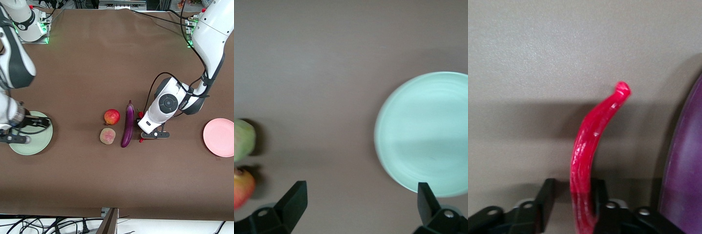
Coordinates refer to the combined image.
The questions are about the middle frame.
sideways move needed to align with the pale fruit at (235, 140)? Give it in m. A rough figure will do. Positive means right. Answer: -0.23
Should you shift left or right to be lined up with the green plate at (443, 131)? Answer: right
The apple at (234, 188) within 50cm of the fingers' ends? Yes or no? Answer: Yes.
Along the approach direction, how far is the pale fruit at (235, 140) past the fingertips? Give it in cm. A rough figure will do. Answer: 16
